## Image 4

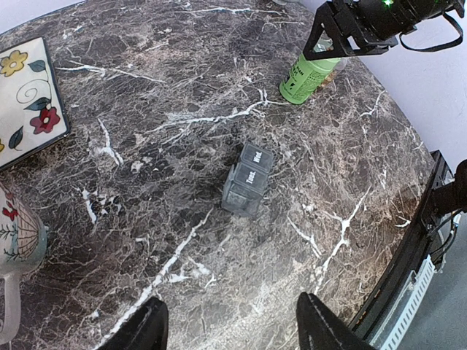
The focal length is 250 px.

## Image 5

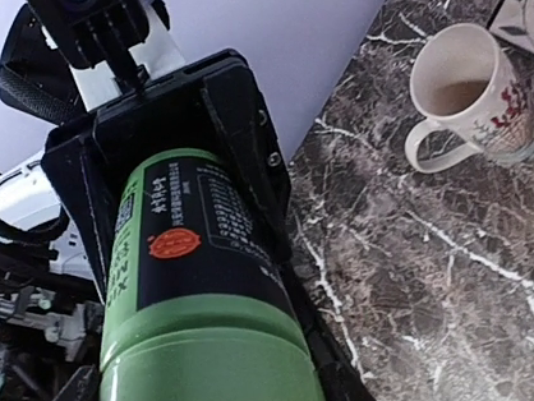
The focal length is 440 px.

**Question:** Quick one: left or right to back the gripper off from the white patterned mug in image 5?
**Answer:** left

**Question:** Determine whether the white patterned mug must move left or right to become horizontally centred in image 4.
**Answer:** right

